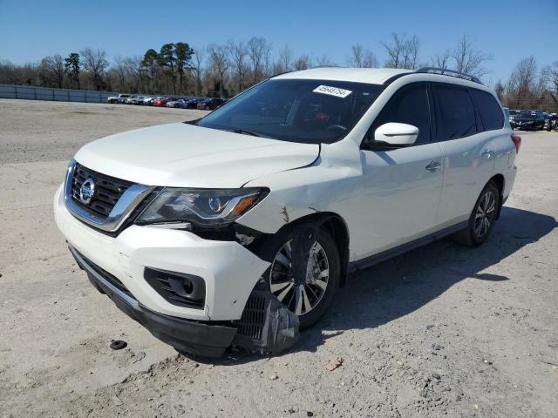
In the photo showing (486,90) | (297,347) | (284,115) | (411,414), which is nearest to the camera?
(411,414)

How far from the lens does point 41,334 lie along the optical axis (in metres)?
3.22

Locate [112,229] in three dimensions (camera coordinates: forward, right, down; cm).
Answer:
(276, -97, 12)

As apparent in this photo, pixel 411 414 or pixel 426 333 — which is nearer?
pixel 411 414

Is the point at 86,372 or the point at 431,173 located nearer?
the point at 86,372

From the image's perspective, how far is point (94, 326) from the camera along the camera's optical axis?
3.36 metres

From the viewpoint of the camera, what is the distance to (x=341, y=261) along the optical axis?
3.59 m

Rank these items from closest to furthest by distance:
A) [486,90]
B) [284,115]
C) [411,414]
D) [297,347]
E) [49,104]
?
[411,414]
[297,347]
[284,115]
[486,90]
[49,104]

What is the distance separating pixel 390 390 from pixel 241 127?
2.30 metres

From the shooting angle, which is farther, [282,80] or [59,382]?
[282,80]

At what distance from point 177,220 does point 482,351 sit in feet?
7.59

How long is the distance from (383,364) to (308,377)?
534mm

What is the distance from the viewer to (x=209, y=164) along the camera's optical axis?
113 inches

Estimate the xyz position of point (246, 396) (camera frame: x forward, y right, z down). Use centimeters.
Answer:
(271, -19, 108)

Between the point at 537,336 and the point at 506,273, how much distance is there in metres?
1.39

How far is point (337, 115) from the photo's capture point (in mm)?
3793

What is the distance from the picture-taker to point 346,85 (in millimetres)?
4062

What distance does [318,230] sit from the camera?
10.6ft

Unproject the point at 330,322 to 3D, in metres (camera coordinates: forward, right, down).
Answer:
(3.60, 0.39, 0.86)

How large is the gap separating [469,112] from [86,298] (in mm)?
4212

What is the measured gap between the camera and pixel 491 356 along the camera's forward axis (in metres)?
3.28

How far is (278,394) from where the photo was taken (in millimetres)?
2740

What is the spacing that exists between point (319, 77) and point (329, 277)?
6.33 ft
